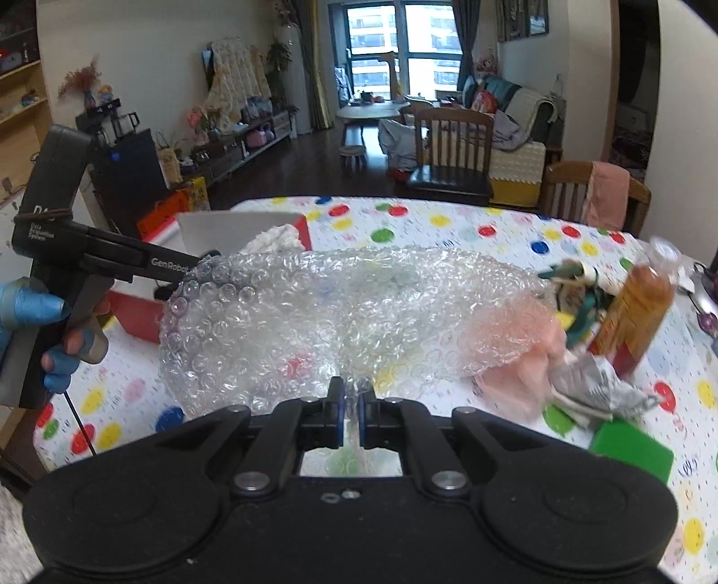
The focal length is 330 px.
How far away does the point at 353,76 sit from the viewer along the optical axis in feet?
13.699

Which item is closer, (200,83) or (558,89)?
(558,89)

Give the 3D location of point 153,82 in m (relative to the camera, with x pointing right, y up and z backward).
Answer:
(-1.715, 1.934, -2.013)

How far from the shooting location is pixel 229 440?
0.073 metres

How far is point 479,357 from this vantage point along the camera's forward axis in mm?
157

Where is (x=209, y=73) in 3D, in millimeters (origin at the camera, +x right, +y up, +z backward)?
(-1483, 2426, -2614)

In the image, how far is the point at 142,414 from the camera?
34.7 centimetres

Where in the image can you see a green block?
(633, 454)

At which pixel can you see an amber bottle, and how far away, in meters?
[637,310], 0.241 meters

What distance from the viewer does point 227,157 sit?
289.1cm

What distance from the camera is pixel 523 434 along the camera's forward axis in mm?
72

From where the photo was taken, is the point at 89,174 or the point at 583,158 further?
the point at 89,174

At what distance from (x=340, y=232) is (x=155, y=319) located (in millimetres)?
366

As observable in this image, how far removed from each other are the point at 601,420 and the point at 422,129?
1.784 meters

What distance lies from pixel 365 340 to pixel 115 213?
2.525 m

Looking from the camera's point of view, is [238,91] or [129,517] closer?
[129,517]

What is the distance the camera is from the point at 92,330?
0.174 metres

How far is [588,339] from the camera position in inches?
14.37

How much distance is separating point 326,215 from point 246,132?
331.9 centimetres
